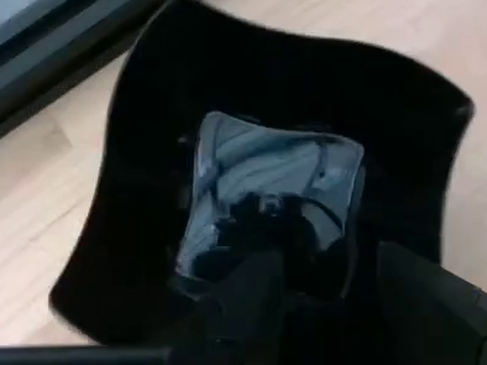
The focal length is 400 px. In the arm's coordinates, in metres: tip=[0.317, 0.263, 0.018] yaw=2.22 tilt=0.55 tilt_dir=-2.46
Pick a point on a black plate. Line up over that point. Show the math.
Black plate: at (275, 145)
Spot straight below the gripper: (321, 257)
Gap right in the picture ≈ -0.014 m
Gap up in the picture ≈ 0.034 m
Picture right, in the arm's axes = (cos(yaw), sin(yaw)) = (cos(2.22), sin(2.22)) = (-0.605, 0.797)
Picture up, in the arm's axes = (-sin(yaw), cos(yaw)) = (-0.797, -0.605)
Move = gap right · picture right + gap up · picture up = -0.014 · (-0.605, 0.797) + 0.034 · (-0.797, -0.605) = (-0.019, -0.032) m
Goal = tip + move = (0.317, 0.263) + (-0.019, -0.032) = (0.298, 0.231) m
Length of the move = √((-0.019)² + (-0.032)²) = 0.037 m
Already lined up (within 0.02 m)? 0.037 ≥ 0.02, so no
